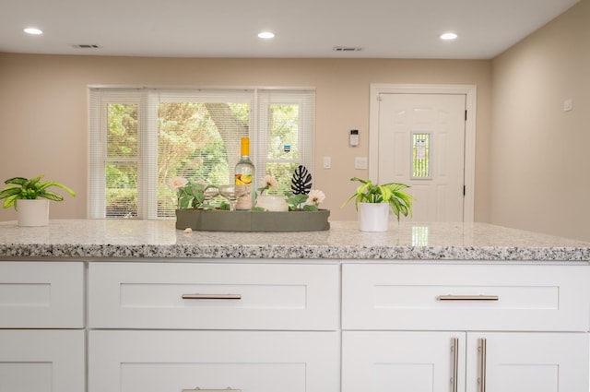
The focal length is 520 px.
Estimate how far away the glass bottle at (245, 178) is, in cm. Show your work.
Edge pixels: (244, 136), (244, 210)
Real size ≈ 23.9 cm
Size in pixels = 210 − 136 = 74 px
Depth = focal length × real size / size in pixels = 520 × 23.9 / 74 = 167.9 cm
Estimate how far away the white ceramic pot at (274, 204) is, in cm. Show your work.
Edge pixels: (256, 204), (288, 205)
Real size ≈ 10.5 cm
Size in pixels = √((288 − 256)² + (205 − 204)²) = 32 px
Depth = focal length × real size / size in pixels = 520 × 10.5 / 32 = 170.6 cm
